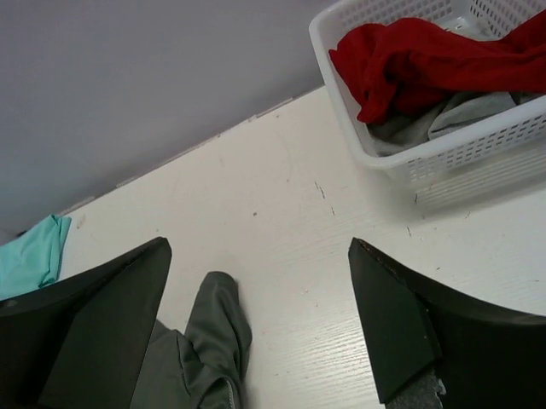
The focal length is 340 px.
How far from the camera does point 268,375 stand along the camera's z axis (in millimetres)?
384

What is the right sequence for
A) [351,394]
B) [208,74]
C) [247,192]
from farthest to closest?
[208,74]
[247,192]
[351,394]

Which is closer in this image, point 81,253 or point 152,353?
point 152,353

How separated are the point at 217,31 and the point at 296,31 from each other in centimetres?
13.2

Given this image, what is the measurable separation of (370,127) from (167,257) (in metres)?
0.338

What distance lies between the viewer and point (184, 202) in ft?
2.013

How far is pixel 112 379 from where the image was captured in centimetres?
9.7

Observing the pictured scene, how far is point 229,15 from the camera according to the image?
530 mm

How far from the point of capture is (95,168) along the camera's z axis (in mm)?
756

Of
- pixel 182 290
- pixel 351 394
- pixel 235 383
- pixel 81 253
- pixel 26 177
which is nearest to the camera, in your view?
pixel 351 394

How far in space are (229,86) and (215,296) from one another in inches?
15.58

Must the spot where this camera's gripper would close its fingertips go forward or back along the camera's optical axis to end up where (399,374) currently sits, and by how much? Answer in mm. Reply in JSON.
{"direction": "back", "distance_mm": 57}

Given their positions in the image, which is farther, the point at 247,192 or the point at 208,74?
the point at 208,74

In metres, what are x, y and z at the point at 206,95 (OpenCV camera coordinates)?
(-0.127, -0.220, 0.639)

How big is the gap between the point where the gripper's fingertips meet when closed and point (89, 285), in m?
0.074

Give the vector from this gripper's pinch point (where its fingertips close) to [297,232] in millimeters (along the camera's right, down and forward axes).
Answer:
(40, 15, 315)

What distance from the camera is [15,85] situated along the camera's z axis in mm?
583

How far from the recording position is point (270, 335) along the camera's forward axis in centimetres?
40.8

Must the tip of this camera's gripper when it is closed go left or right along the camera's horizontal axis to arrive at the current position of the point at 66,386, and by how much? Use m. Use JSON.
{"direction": "left", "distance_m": 0.042}

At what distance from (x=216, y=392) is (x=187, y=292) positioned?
6.73 inches

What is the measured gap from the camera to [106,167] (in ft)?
2.482

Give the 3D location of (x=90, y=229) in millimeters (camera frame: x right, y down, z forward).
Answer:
(-399, 43, 722)

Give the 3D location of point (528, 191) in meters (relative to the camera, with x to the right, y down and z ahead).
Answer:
(0.272, -0.020, 0.352)

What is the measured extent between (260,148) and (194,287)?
0.259 m

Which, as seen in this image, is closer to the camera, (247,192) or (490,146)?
(490,146)

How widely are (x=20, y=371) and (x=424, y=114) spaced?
0.431 meters

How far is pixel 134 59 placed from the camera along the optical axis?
56.8 centimetres
